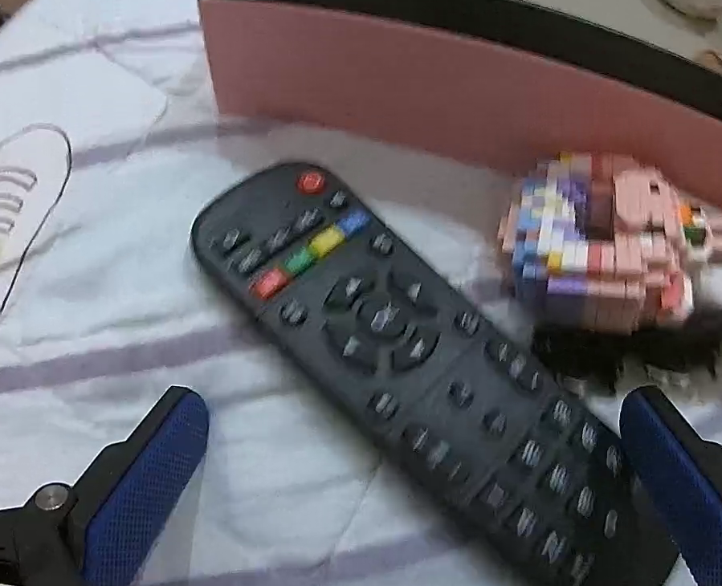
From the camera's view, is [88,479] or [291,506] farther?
[291,506]

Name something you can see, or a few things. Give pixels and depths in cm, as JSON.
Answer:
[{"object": "brick toy", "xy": [608, 250], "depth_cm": 10.5}, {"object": "bed", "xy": [102, 323], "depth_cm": 11.7}, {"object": "black remote", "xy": [423, 387], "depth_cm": 10.7}, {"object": "pink box", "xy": [463, 82], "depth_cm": 11.9}]

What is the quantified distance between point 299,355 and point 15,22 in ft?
0.71

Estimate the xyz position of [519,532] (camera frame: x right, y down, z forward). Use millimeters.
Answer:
(33, 53, 95)

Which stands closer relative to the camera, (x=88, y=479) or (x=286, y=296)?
(x=88, y=479)

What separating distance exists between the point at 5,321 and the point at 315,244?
0.306 feet

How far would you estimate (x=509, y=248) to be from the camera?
4.78 inches

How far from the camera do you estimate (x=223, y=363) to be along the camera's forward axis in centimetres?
11.6

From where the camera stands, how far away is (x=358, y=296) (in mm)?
115

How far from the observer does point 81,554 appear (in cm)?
6.2

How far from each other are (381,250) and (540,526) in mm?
75

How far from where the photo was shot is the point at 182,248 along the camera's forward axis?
128 millimetres

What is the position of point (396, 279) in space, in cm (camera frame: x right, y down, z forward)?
(0.8, -0.3, 11.6)

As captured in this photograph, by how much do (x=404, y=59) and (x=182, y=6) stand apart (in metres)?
0.12

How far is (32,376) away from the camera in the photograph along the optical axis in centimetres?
11.0

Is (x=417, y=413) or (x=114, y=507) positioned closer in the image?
(x=114, y=507)

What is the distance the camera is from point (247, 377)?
11.5cm

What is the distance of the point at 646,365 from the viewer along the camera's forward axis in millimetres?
115
